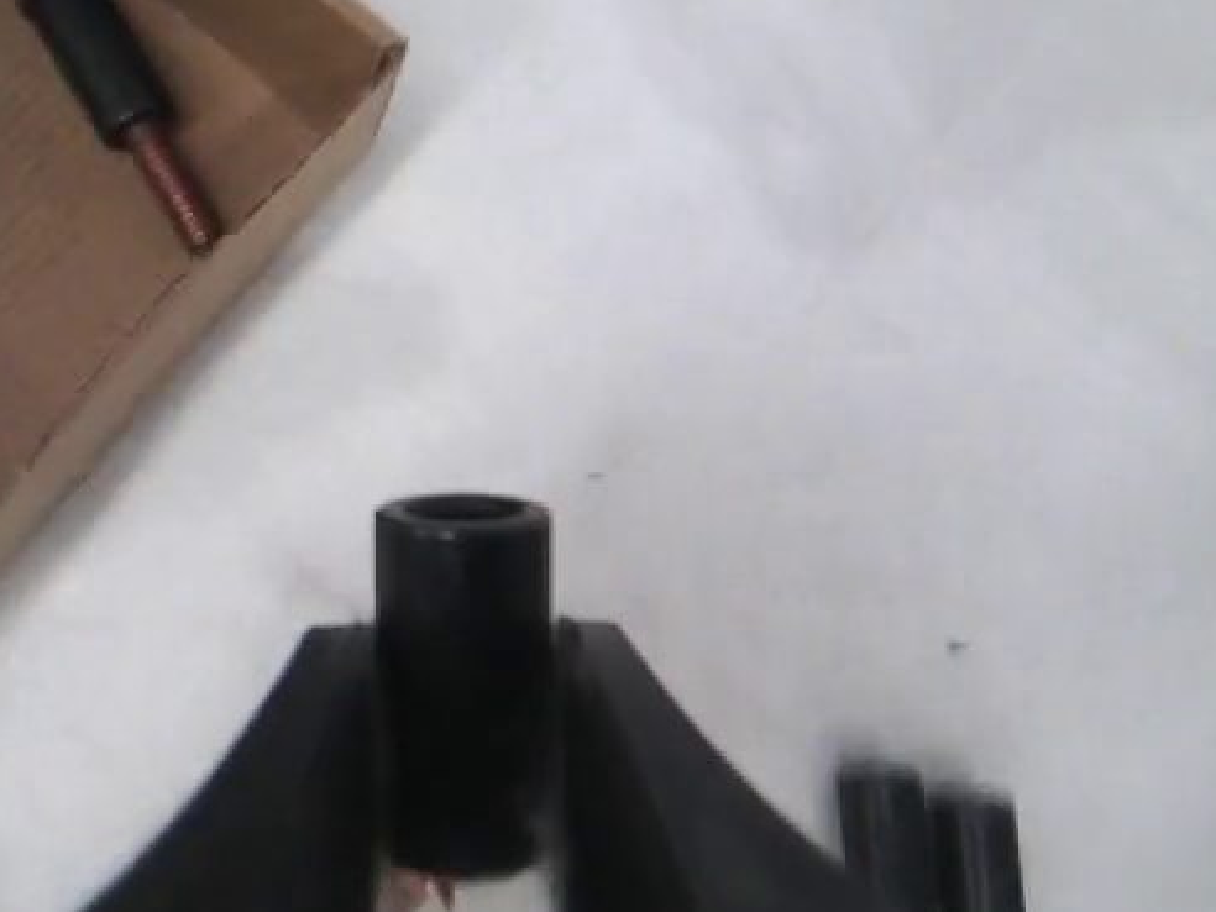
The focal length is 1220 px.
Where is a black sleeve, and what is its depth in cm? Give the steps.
Location: (465, 690)
Edge pixels: (464, 495), (464, 878)
Size in pixels = 878 − 495 = 383 px
Physical size ≈ 3.4 cm
Distance from the camera = focal length × physical size ÷ size in pixels = 1220 × 3.4 ÷ 383 = 10.8 cm
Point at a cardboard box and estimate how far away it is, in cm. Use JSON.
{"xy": [154, 349], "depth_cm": 22.2}
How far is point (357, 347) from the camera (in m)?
0.257
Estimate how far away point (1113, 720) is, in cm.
28.2
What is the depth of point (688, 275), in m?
0.274
